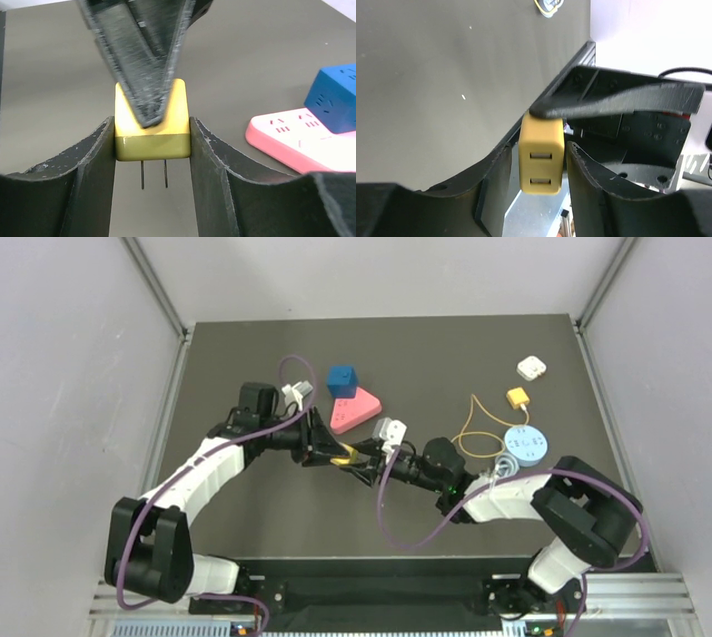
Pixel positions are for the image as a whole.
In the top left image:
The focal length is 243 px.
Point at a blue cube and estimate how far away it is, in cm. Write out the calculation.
Pixel: (337, 95)
Endpoints: (331, 67), (331, 131)
Size in the image = 131 - 67 = 64 px
True size ≈ 7.9 cm
Distance from the camera = focal length · true size / size in the image = 243 · 7.9 / 64 = 30.0 cm
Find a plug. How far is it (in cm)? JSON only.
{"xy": [152, 147], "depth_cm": 12.7}
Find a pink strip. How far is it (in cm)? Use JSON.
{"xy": [297, 144], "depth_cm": 27.6}
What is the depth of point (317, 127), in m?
0.296
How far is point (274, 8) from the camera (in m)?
0.552
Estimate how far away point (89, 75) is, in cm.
39.1
